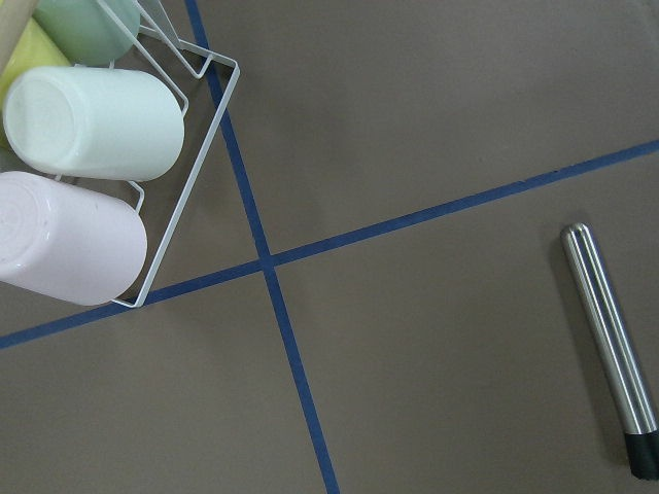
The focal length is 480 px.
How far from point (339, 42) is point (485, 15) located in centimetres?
13.6

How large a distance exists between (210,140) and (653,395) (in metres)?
0.435

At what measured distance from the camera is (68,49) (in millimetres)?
324

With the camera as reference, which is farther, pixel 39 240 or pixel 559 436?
pixel 559 436

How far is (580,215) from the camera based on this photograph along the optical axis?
0.417m

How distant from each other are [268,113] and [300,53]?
0.063 metres

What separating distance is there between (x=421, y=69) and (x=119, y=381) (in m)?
0.374

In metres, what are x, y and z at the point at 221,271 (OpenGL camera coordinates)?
(-0.092, -0.018, -0.407)

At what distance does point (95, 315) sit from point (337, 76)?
0.961 ft

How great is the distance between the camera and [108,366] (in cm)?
39.6

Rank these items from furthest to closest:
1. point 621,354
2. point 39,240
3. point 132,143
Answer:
point 621,354, point 132,143, point 39,240

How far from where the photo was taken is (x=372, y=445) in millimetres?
392

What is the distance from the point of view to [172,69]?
42.5 centimetres

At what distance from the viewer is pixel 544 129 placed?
0.425 metres

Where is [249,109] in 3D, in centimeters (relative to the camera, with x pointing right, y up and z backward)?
(-7.1, 12.4, -42.3)

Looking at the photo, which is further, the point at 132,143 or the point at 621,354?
the point at 621,354

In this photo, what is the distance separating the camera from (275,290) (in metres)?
0.406

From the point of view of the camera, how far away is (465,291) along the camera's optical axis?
1.338 ft

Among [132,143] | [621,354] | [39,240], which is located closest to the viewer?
[39,240]

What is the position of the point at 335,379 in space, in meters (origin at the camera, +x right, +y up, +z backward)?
(0.004, -0.108, -0.398)

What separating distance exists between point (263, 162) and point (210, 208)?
0.199ft

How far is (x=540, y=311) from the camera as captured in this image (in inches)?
16.01
